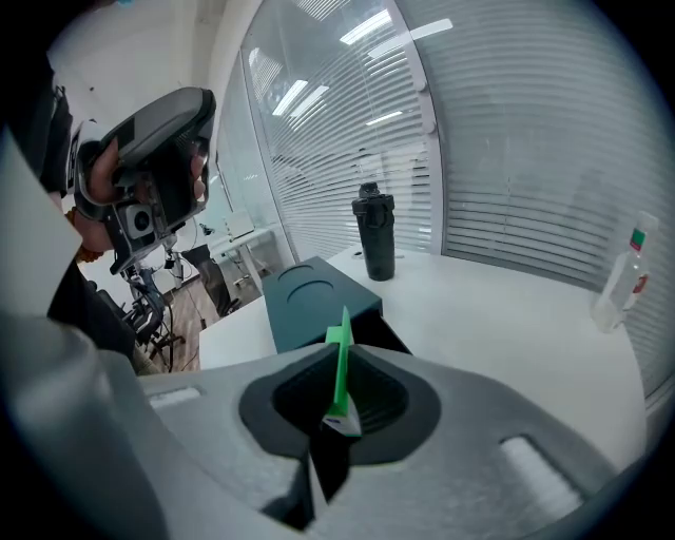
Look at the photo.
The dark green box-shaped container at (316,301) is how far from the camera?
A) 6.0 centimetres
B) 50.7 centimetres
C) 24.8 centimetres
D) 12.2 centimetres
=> C) 24.8 centimetres
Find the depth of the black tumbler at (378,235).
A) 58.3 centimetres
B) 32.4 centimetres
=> B) 32.4 centimetres
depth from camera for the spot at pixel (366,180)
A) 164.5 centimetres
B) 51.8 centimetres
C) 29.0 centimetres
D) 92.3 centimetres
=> B) 51.8 centimetres
